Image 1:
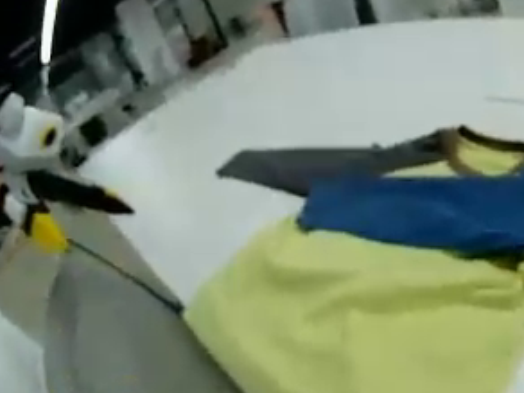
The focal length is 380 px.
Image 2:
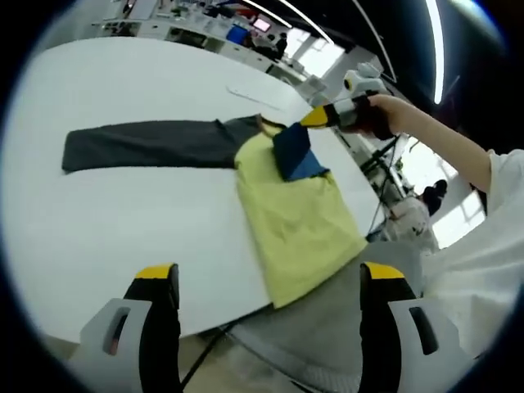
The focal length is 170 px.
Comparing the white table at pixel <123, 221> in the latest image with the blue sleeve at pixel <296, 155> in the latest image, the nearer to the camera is the white table.
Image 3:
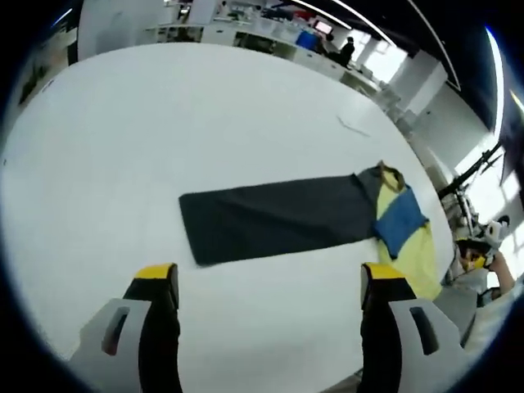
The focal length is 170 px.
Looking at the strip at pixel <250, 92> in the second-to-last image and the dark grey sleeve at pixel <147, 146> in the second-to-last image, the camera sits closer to the dark grey sleeve.
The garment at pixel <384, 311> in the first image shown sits 32 cm from the camera.
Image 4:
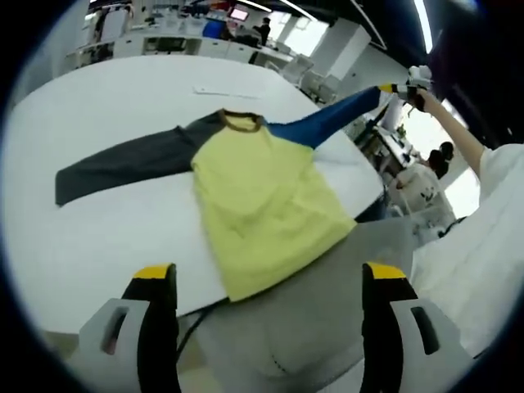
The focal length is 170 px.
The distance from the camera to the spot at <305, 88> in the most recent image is 318 cm.
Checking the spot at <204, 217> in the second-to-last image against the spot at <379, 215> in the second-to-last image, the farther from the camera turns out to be the spot at <379, 215> in the second-to-last image.
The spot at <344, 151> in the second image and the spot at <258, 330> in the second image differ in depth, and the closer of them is the spot at <258, 330> in the second image.
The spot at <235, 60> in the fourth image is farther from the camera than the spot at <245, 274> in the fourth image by 171 cm.
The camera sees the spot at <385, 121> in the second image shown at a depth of 24 cm.
